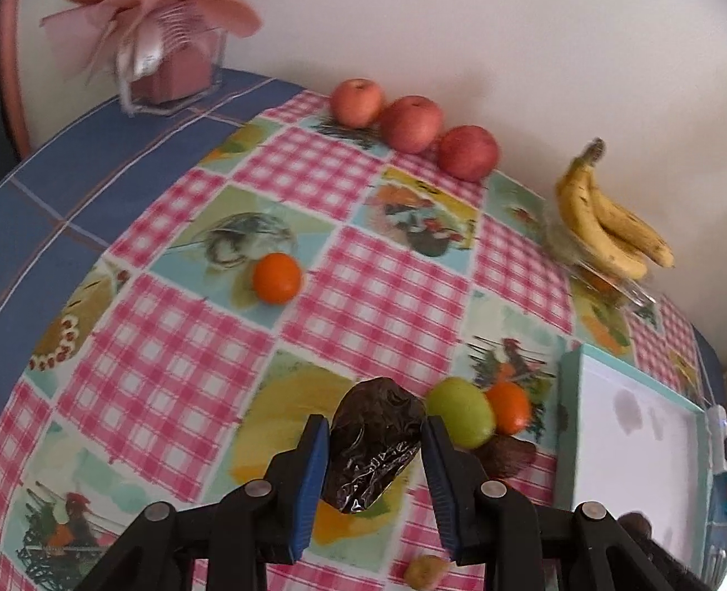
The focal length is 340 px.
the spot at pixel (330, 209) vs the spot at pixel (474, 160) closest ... the spot at pixel (330, 209)
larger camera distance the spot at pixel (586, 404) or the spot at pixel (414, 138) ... the spot at pixel (414, 138)
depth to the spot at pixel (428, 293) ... 0.27 metres
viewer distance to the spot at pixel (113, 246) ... 0.22 metres
